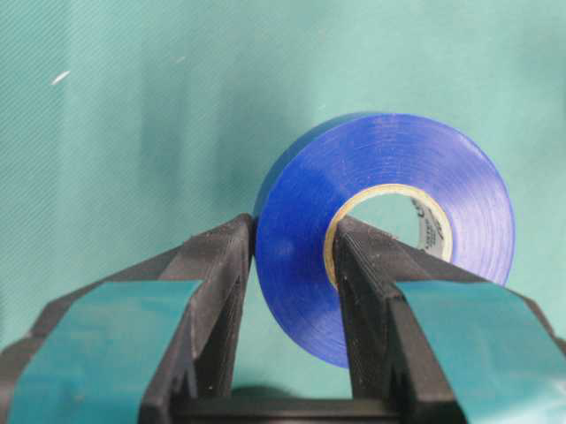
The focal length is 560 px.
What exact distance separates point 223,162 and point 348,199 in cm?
8.9

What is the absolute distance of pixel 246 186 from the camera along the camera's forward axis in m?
0.225

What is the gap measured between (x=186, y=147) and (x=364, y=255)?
11.9 cm

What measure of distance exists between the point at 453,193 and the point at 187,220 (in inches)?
4.40

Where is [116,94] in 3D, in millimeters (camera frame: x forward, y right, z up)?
(207, -58, 42)

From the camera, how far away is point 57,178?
8.17 inches

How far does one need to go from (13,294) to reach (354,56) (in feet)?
0.525

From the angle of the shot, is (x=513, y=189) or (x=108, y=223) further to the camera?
(x=513, y=189)

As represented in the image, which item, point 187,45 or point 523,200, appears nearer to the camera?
point 187,45

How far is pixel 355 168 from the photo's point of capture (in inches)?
5.57

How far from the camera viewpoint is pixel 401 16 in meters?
0.223

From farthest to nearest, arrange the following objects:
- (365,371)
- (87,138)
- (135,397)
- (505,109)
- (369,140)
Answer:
(505,109)
(87,138)
(369,140)
(365,371)
(135,397)

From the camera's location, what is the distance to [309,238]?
0.144m

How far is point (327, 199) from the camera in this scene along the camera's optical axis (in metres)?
0.142

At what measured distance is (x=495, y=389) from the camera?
0.066 metres

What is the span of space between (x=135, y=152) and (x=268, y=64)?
0.200ft

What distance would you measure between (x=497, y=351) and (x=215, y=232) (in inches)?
3.14

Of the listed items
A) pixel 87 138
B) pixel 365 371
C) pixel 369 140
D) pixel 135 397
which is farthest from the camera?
pixel 87 138

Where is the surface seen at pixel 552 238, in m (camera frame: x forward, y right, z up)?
(0.260, 0.129, -0.014)

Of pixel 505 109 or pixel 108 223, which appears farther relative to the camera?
pixel 505 109

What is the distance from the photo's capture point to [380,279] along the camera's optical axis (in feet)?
0.328

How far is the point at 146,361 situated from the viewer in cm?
7.2

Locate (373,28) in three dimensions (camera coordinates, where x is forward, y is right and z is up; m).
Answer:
(0.223, 0.040, 0.071)
